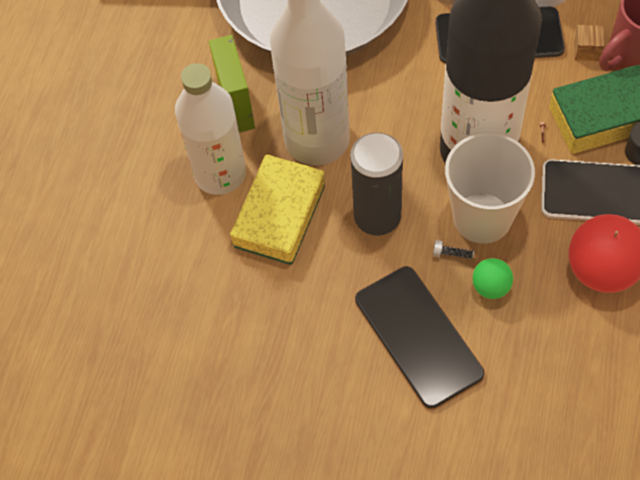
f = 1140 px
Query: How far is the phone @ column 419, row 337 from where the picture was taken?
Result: The depth at the phone @ column 419, row 337 is 119 centimeters.
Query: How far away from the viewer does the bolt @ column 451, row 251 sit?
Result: Relative to the camera, the bolt @ column 451, row 251 sits at a depth of 123 centimeters.
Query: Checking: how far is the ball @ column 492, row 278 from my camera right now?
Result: The ball @ column 492, row 278 appears at a camera distance of 118 centimeters.
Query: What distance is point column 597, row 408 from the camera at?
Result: The depth at point column 597, row 408 is 115 centimeters.
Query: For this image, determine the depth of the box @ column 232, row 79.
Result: The box @ column 232, row 79 lies at roughly 126 centimeters from the camera.
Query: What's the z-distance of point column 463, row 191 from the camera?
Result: The estimated depth of point column 463, row 191 from the camera is 125 centimeters.
